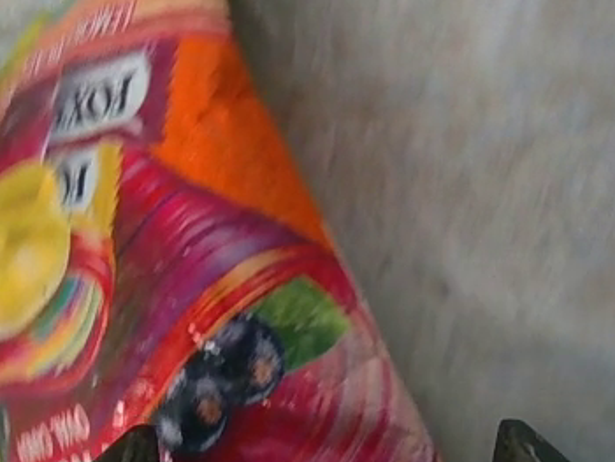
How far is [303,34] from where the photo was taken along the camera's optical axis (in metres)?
0.121

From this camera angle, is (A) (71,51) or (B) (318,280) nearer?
(B) (318,280)

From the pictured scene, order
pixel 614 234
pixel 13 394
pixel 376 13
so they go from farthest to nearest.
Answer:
pixel 13 394 > pixel 376 13 > pixel 614 234

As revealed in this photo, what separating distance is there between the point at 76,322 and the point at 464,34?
3.07 inches

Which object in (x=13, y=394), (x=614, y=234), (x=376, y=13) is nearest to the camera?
(x=614, y=234)

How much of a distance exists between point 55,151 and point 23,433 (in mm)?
52

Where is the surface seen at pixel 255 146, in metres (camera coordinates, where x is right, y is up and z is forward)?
(-0.008, 0.013, 0.105)

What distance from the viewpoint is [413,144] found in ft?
0.349

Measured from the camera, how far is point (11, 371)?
5.16 inches

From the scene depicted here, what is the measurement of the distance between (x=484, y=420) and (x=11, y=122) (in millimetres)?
104

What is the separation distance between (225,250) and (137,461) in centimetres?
3.0

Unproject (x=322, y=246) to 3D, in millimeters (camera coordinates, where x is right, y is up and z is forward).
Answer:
(2, -2, 102)

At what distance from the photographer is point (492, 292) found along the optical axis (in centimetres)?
9.9

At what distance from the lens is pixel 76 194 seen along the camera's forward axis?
0.386ft

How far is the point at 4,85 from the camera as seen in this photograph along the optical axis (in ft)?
0.475

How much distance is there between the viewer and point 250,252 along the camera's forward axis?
0.322ft

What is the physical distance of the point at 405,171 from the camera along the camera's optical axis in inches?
4.25

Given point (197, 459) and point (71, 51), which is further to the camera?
point (71, 51)

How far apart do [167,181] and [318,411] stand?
4.1 centimetres

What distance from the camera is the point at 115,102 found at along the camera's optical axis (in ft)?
0.373

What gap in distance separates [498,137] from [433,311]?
28 millimetres

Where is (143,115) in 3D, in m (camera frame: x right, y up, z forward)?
(-0.026, 0.019, 0.109)

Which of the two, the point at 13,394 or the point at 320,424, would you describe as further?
the point at 13,394
